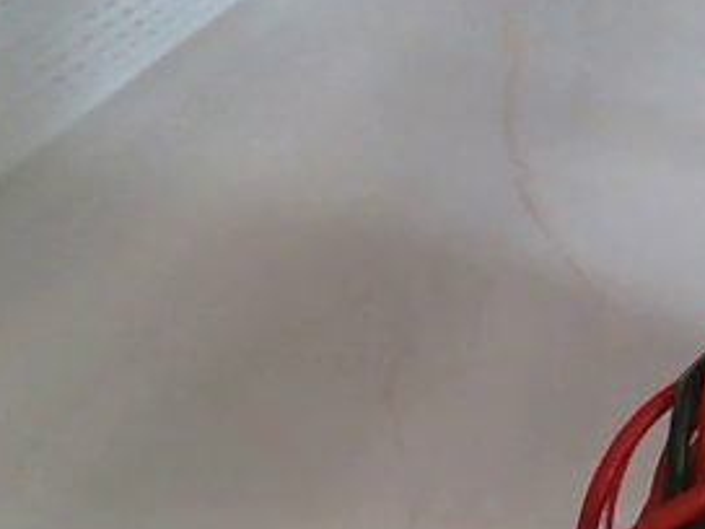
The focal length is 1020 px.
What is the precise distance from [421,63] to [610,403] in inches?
7.68

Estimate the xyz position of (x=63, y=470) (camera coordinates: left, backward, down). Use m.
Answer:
(0.093, -0.350, 0.068)

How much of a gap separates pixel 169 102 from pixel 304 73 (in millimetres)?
62

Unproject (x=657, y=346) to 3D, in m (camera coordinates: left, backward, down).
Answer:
(-0.126, -0.410, 0.034)

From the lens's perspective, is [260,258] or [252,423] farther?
[260,258]

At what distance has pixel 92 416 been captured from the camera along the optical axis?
36.3 cm

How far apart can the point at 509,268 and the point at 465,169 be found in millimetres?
55

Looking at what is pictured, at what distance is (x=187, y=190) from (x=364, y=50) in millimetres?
120

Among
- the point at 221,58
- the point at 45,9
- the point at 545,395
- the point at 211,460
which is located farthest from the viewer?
the point at 221,58

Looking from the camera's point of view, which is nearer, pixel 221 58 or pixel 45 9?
pixel 45 9

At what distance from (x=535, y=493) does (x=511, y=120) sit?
0.192m

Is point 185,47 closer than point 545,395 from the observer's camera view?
No

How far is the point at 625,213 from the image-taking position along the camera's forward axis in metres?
0.453

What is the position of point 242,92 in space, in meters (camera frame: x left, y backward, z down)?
(0.046, -0.467, -0.075)

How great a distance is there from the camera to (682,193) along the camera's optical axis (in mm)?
467

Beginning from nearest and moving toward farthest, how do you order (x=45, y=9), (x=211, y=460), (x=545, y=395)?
(x=45, y=9) < (x=211, y=460) < (x=545, y=395)

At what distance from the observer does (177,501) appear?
0.347 metres

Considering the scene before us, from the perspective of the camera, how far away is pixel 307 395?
1.237 feet

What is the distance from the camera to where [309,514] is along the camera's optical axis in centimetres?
34.9

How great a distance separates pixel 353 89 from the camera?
47.8cm

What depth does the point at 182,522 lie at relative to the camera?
13.50 inches

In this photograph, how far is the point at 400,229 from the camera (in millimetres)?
431

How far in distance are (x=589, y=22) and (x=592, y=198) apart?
12.6 centimetres
